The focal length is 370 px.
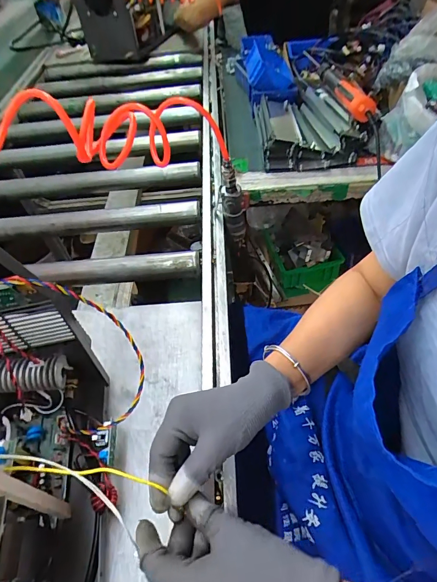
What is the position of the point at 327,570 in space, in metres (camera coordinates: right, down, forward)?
(0.082, 0.210, 0.275)

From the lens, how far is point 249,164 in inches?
30.02

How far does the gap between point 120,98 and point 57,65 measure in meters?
0.499

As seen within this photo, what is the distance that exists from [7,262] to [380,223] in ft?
1.151

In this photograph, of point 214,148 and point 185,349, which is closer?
point 185,349

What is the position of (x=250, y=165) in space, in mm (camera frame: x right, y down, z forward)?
(67, -262, 762)

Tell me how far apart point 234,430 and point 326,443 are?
0.774 ft

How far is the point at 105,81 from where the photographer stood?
1.286 meters

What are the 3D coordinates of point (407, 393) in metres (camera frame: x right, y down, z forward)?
(0.177, 0.096, 0.343)

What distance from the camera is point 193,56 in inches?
57.22

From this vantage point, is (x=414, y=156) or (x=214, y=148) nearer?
(x=414, y=156)

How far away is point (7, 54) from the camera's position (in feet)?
5.581

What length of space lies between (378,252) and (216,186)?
492 mm

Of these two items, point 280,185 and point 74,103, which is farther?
point 74,103

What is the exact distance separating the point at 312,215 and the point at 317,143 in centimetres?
37.0

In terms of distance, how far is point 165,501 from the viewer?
0.317 metres

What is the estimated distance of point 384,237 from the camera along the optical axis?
373 mm

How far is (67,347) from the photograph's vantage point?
45.5 centimetres

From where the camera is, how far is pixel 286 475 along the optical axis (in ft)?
1.584

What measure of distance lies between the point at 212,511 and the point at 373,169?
666 millimetres

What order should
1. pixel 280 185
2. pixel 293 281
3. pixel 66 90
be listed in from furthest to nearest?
pixel 66 90 > pixel 293 281 > pixel 280 185

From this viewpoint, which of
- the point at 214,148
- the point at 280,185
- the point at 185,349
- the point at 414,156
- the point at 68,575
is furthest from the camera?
the point at 214,148

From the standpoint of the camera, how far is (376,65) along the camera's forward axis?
917 mm
